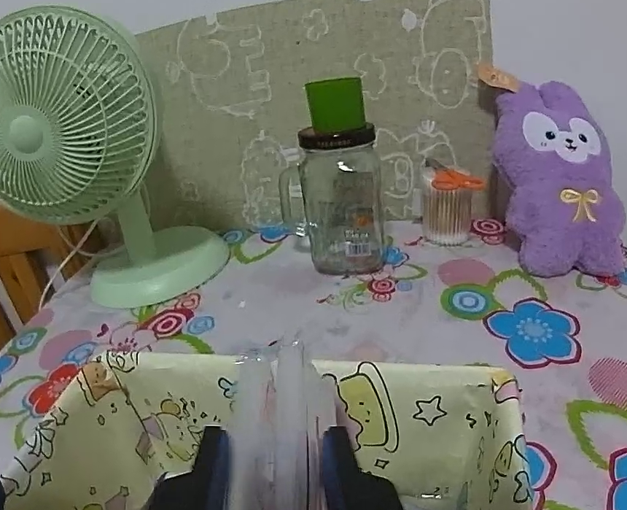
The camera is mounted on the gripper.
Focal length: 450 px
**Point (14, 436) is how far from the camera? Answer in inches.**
Maybe 10.8 in.

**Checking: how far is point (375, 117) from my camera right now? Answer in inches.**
Maybe 20.1 in.

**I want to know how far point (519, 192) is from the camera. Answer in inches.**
16.3 in or so.

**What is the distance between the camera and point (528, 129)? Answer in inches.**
I'd say 16.2 in.

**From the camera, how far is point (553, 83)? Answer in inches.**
The depth is 17.4 in.

